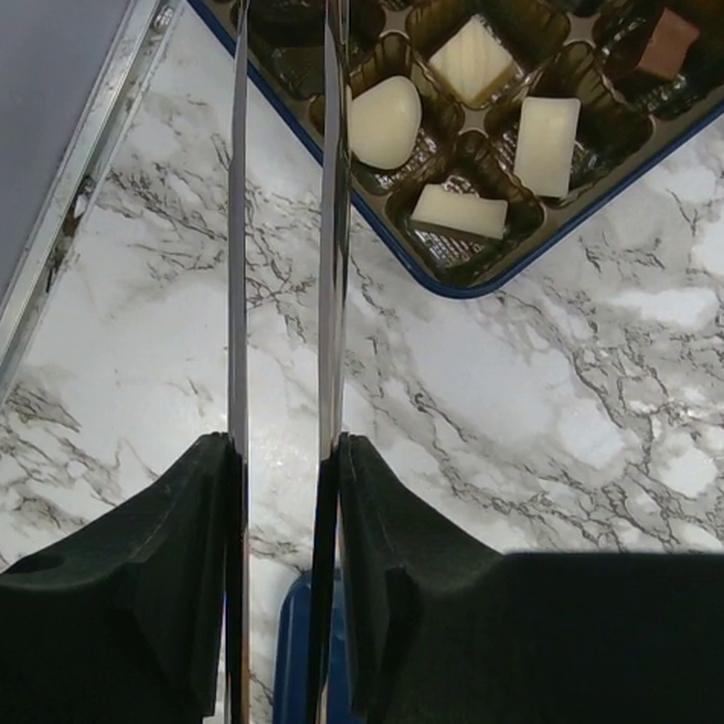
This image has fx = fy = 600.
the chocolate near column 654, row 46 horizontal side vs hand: right
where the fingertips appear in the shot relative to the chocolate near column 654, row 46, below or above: below
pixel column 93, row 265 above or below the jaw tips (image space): above
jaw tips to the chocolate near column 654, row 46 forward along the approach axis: 13.2 cm
